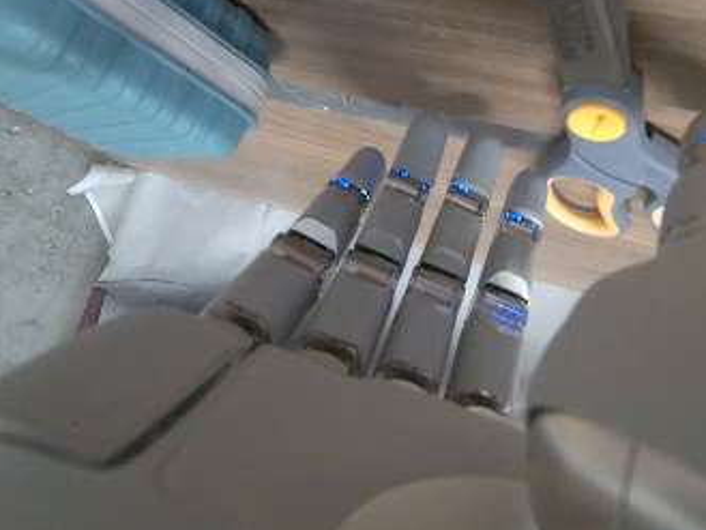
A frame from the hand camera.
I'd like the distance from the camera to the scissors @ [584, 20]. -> 3.9 inches
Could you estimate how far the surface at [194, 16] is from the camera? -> 6.6 inches
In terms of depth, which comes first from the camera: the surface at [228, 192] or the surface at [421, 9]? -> the surface at [421, 9]
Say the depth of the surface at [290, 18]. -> 6.8 inches
